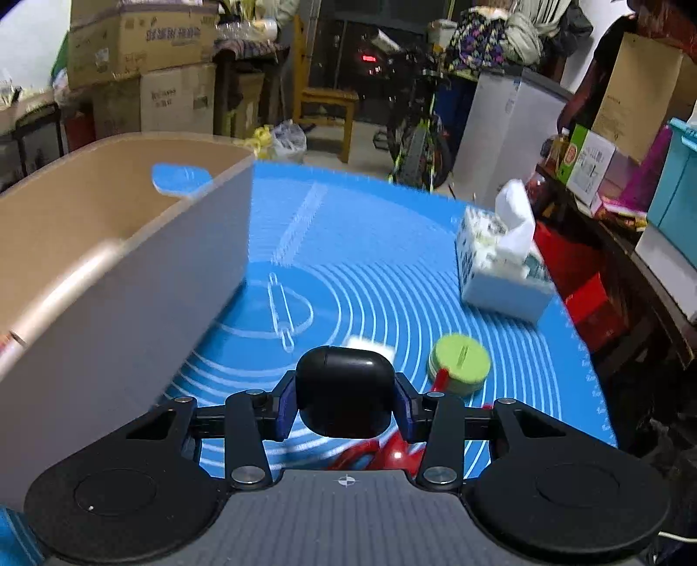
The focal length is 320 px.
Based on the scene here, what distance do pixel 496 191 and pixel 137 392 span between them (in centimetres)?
152.0

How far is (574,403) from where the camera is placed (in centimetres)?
23.5

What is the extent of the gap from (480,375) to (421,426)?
0.154m

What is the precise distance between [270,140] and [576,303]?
1.603 metres

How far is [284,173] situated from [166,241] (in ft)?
1.287

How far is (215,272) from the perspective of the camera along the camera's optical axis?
8.21 inches

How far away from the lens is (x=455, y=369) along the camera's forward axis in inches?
8.82

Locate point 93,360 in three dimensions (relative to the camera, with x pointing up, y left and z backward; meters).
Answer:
(-0.023, 0.110, -0.109)

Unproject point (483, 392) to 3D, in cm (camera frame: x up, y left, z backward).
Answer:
(-6.7, -10.9, -23.6)

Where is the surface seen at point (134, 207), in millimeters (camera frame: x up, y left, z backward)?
(105, 222, -280)

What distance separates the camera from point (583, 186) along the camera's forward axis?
2.432ft

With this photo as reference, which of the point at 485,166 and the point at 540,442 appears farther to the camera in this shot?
the point at 485,166

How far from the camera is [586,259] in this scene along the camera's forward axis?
0.794 m

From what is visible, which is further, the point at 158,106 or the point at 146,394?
the point at 158,106

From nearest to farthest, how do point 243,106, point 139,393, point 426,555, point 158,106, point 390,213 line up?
point 426,555, point 139,393, point 390,213, point 158,106, point 243,106

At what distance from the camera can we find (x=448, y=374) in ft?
0.725

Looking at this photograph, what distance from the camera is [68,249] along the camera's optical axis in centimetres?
23.4

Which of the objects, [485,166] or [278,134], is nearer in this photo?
[485,166]

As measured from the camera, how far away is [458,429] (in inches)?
2.96

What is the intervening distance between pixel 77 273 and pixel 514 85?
5.051 ft

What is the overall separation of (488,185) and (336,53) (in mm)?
2157

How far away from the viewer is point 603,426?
0.218 meters

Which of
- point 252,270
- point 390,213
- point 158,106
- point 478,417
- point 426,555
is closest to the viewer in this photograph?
point 426,555
